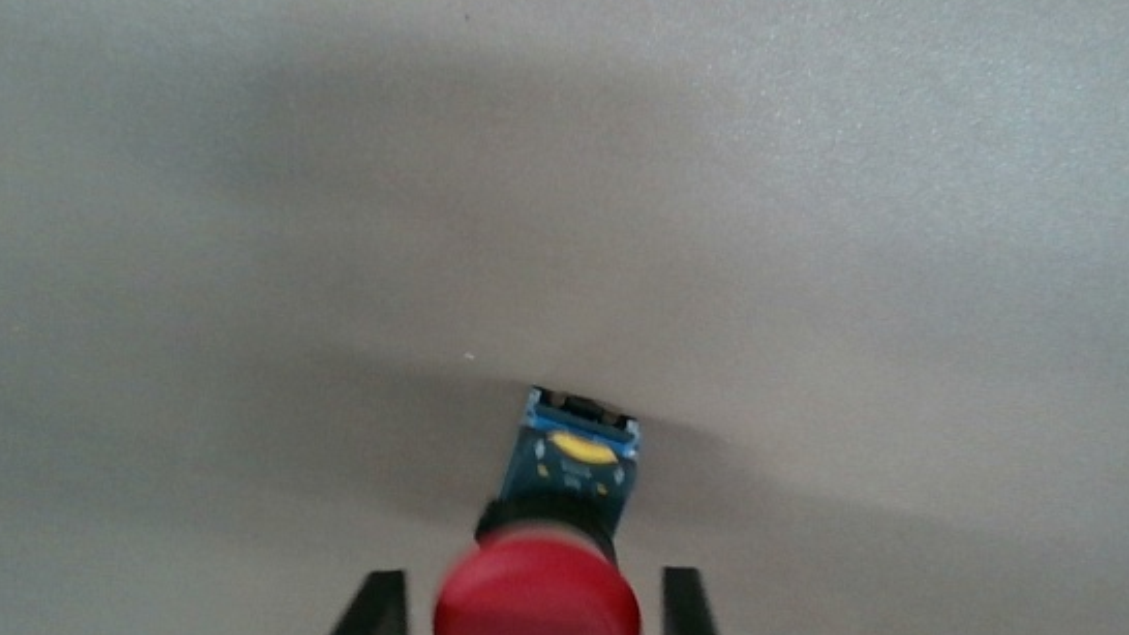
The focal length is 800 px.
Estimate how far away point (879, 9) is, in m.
0.18
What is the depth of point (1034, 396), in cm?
20.5
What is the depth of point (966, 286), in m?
0.20
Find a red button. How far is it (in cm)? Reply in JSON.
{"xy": [534, 625], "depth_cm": 14.2}
